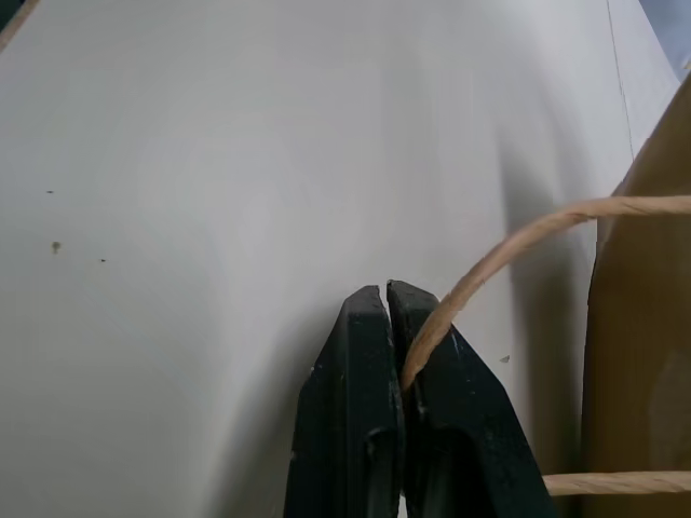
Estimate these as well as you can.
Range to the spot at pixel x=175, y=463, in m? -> 0.074 metres
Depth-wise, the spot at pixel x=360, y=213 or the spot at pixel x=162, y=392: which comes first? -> the spot at pixel x=162, y=392
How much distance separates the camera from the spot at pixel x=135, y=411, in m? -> 0.073 metres
